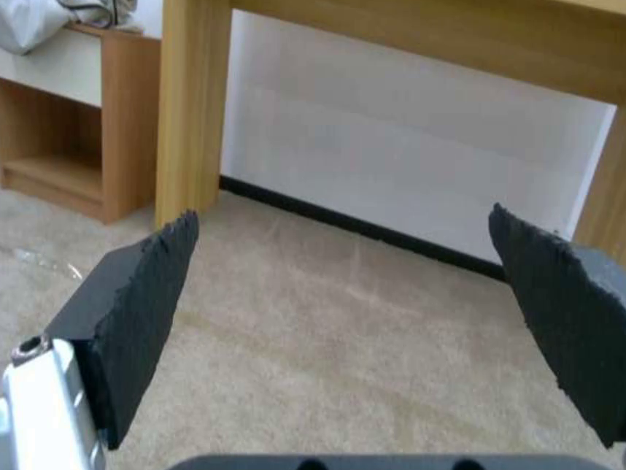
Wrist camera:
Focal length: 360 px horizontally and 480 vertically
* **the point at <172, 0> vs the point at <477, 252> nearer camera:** The point at <172, 0>
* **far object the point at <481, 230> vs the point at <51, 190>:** The point at <481, 230>
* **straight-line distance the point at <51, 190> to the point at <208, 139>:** 0.52 m
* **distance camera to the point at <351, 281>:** 1.20 m
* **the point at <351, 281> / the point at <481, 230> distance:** 0.62 m
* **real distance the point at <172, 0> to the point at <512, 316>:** 1.31 m
